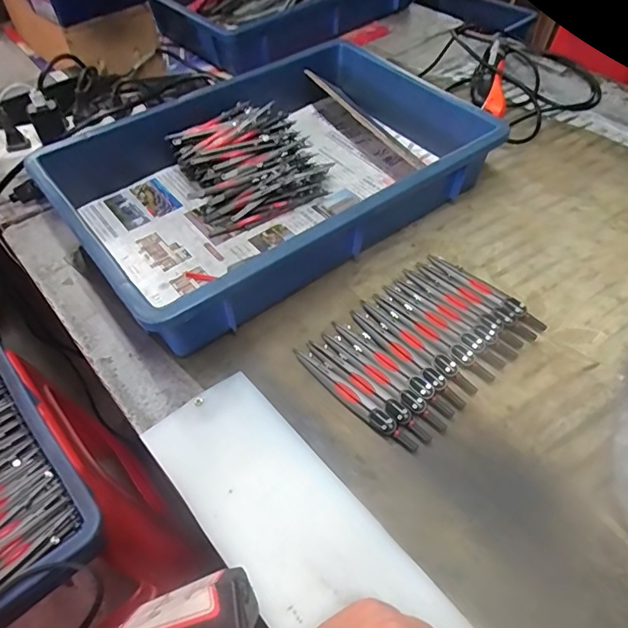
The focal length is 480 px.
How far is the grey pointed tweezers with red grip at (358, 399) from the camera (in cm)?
39.2
